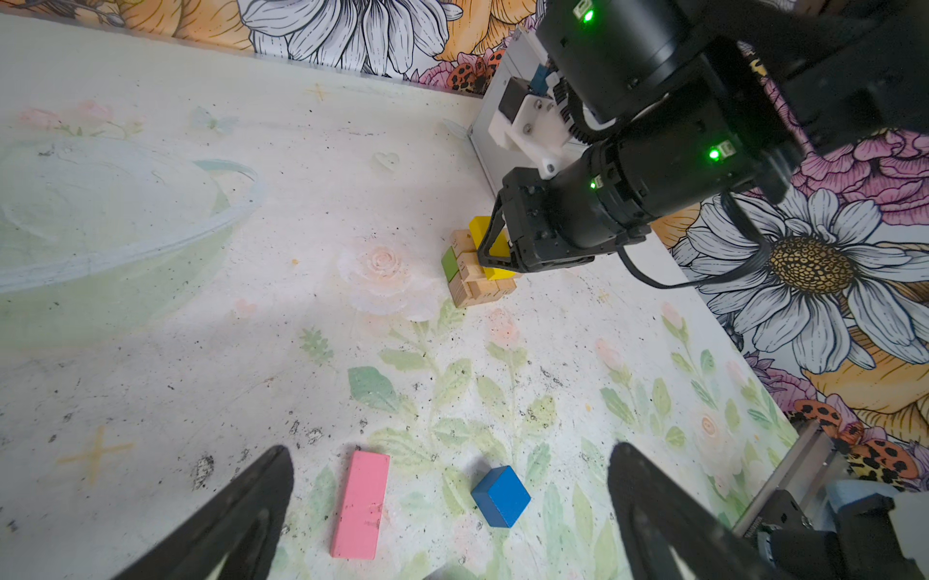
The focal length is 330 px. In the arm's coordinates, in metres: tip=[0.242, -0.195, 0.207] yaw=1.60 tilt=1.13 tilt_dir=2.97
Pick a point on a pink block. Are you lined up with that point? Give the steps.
Pink block: at (363, 506)
Spot straight below the gripper: (351, 505)
Offset right in the picture ≈ 0.008 m
Offset up in the picture ≈ 0.001 m
Picture right, in the arm's axes = (cos(yaw), sin(yaw)) = (cos(1.60), sin(1.60)) = (-0.029, 1.000)
Picture up, in the arm's axes = (-sin(yaw), cos(yaw)) = (-1.000, -0.029)
Move = offset right × picture right + offset up × picture up = 0.008 × (-0.029, 1.000) + 0.001 × (-1.000, -0.029) = (-0.001, 0.008) m
Target = tip + move = (0.242, -0.195) + (-0.001, 0.008) = (0.241, -0.187) m
Distance to move = √((-0.001)² + 0.008²) = 0.008 m
Lined up (within 0.02 m)? 0.008 < 0.02, so yes
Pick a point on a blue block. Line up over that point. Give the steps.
Blue block: at (501, 496)
Spot straight below the gripper: (351, 505)
Offset right in the picture ≈ 0.113 m
Offset up in the picture ≈ 0.007 m
Picture right, in the arm's axes = (cos(yaw), sin(yaw)) = (cos(1.60), sin(1.60)) = (-0.029, 1.000)
Picture up, in the arm's axes = (-sin(yaw), cos(yaw)) = (-1.000, -0.029)
Move = offset right × picture right + offset up × picture up = 0.113 × (-0.029, 1.000) + 0.007 × (-1.000, -0.029) = (-0.010, 0.113) m
Target = tip + move = (0.242, -0.195) + (-0.010, 0.113) = (0.232, -0.082) m
Distance to move = √((-0.010)² + 0.113²) = 0.113 m
Lined up before moving (within 0.02 m)? 0.113 ≥ 0.02, so no
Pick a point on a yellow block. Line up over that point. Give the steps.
Yellow block: at (475, 226)
Spot straight below the gripper: (351, 505)
Offset right in the picture ≈ 0.076 m
Offset up in the picture ≈ 0.222 m
Picture right, in the arm's axes = (cos(yaw), sin(yaw)) = (cos(1.60), sin(1.60)) = (-0.029, 1.000)
Picture up, in the arm's axes = (-sin(yaw), cos(yaw)) = (-1.000, -0.029)
Move = offset right × picture right + offset up × picture up = 0.076 × (-0.029, 1.000) + 0.222 × (-1.000, -0.029) = (-0.224, 0.070) m
Target = tip + move = (0.242, -0.195) + (-0.224, 0.070) = (0.018, -0.125) m
Distance to move = √((-0.224)² + 0.070²) = 0.235 m
Lined up before moving (within 0.02 m)? 0.235 ≥ 0.02, so no
